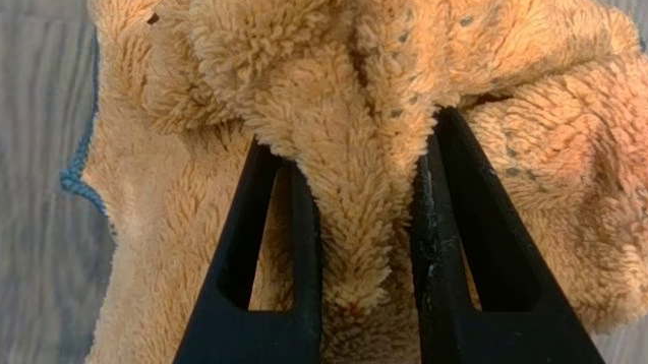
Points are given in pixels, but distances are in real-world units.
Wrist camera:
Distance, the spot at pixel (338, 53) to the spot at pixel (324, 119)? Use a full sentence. Taking depth into account, the spot at pixel (338, 53) and the spot at pixel (324, 119) are 0.4 inches apart.
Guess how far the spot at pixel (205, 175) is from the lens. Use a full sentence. Relative to the camera, the spot at pixel (205, 175) sits at a depth of 5.0 inches.
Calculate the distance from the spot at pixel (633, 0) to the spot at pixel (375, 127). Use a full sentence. The estimated distance from the spot at pixel (375, 127) to the spot at pixel (633, 0) is 9.0 inches.
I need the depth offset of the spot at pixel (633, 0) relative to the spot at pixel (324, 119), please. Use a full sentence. The range offset of the spot at pixel (633, 0) beyond the spot at pixel (324, 119) is 7.1 inches.
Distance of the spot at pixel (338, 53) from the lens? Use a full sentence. Looking through the camera, the spot at pixel (338, 53) is about 4.1 inches away.
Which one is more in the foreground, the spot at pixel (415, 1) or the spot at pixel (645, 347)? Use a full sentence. Weighing the spot at pixel (415, 1) against the spot at pixel (645, 347) for camera distance, the nearer is the spot at pixel (415, 1).
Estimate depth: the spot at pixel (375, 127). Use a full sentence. The estimated depth of the spot at pixel (375, 127) from the camera is 4.2 inches.
